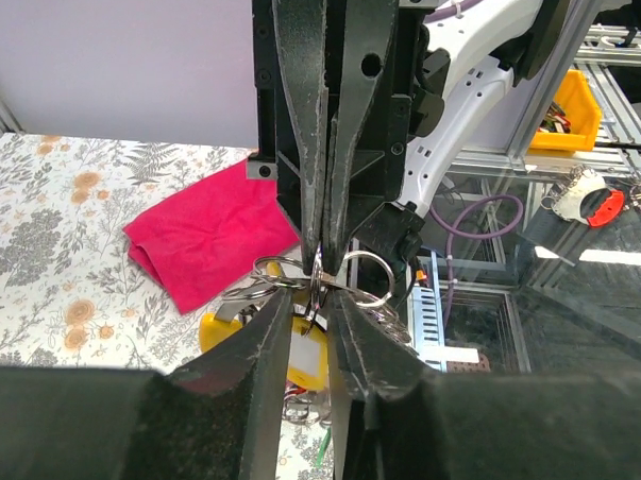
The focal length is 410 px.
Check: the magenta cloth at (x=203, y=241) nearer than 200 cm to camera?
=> yes
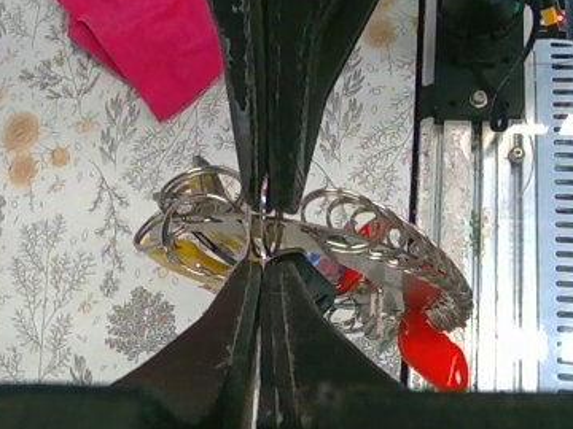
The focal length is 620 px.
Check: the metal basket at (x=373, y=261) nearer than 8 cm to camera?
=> no
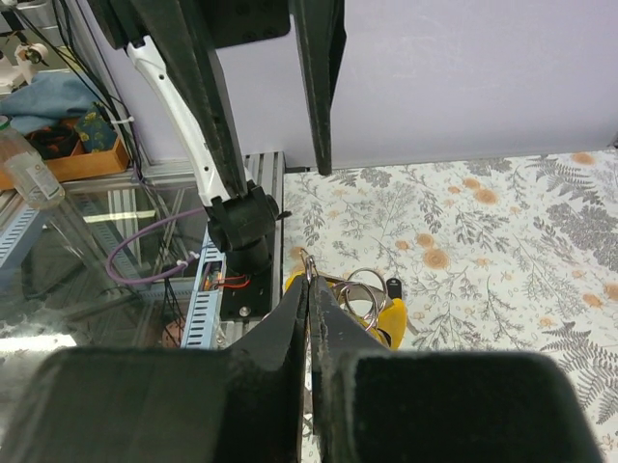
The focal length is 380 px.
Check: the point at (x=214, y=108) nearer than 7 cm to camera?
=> no
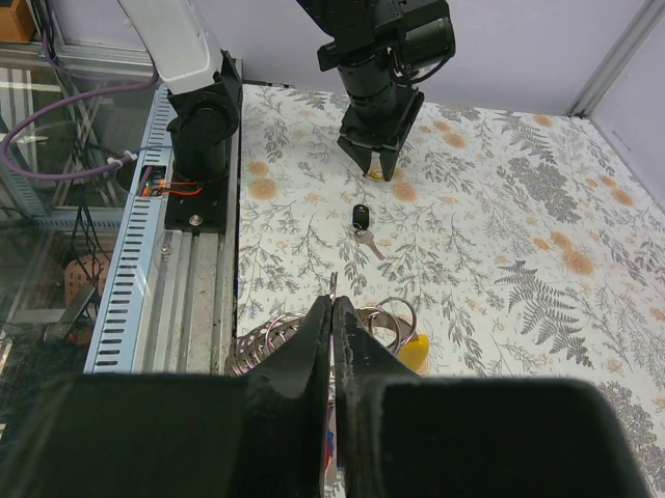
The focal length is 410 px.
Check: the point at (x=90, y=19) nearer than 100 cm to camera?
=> yes
